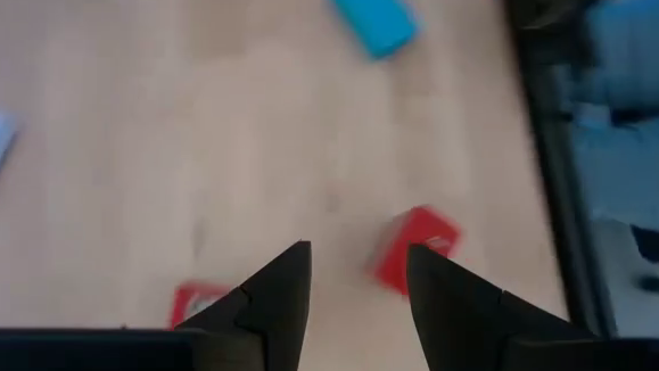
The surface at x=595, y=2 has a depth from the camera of 24.1 centimeters.
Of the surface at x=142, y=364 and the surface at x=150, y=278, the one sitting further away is the surface at x=150, y=278.
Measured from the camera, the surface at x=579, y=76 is 24.3 centimeters away.
